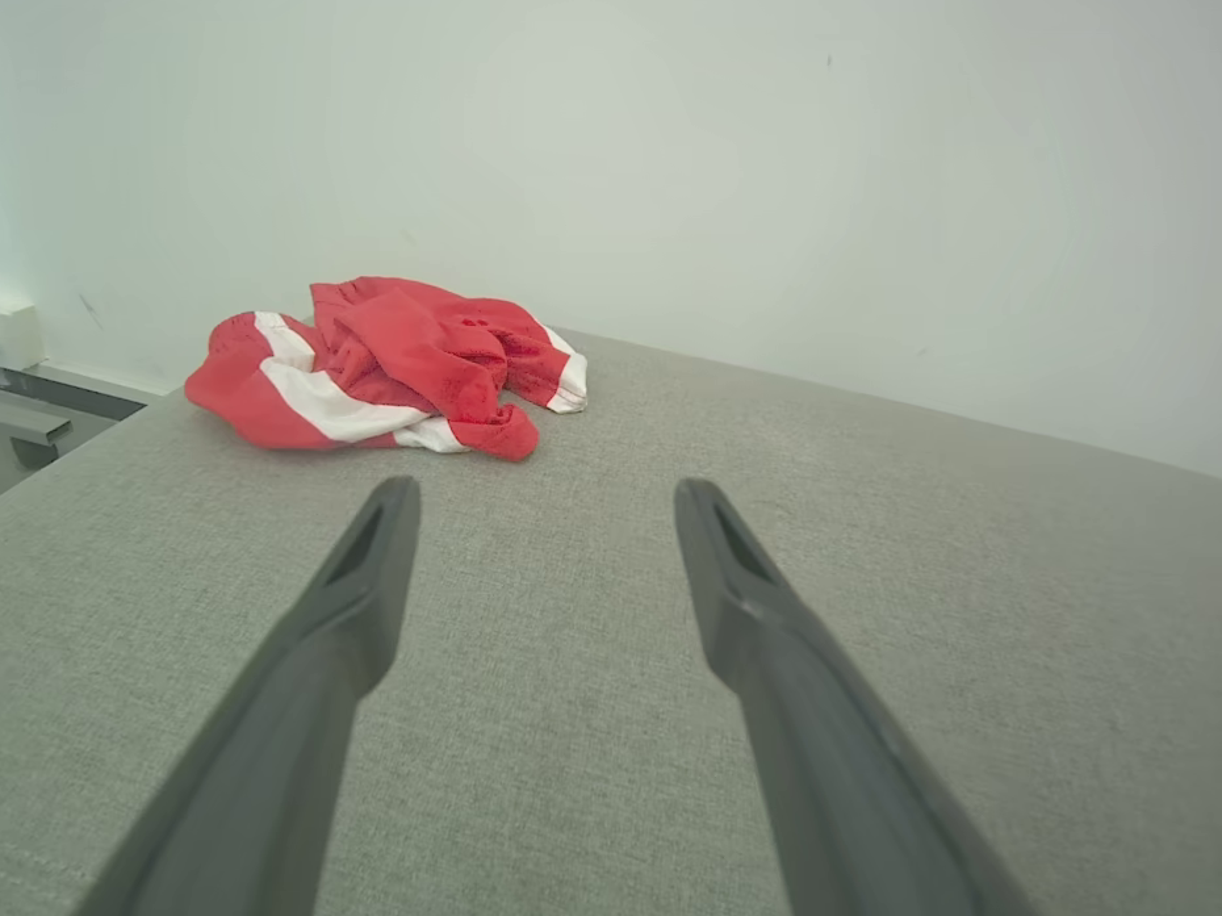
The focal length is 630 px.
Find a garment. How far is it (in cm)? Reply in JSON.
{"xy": [386, 376], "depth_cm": 33.5}
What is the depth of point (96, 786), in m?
0.20
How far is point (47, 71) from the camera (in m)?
0.70
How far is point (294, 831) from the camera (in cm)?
6.3
